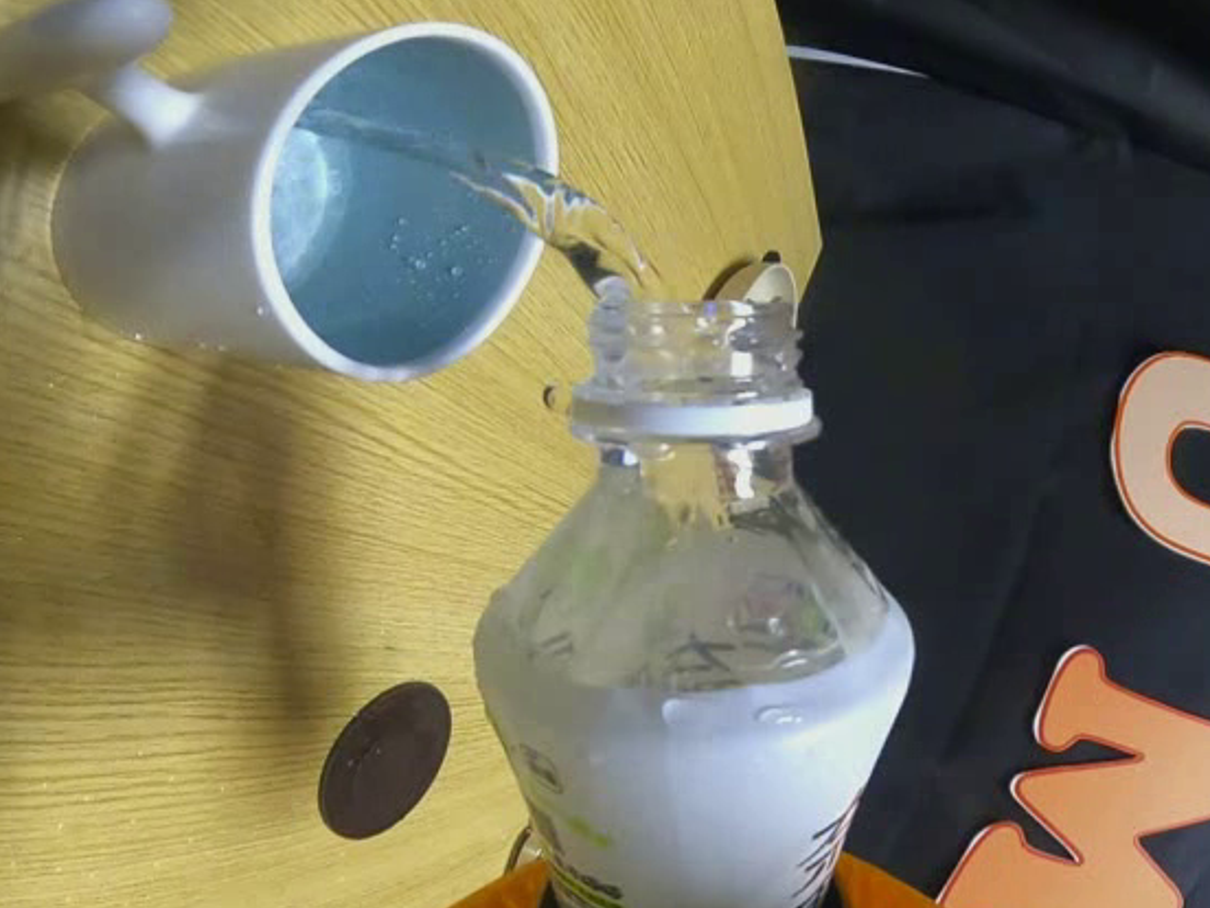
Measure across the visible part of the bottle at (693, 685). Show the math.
Real size ≈ 5.4 cm
Endpoints: (503, 744), (906, 621)
Apparent size = sqrt((906 - 503)^2 + (744 - 621)^2) = 421 px
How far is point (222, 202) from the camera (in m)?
0.080
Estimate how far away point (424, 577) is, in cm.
33.5
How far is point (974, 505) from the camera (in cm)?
69.2
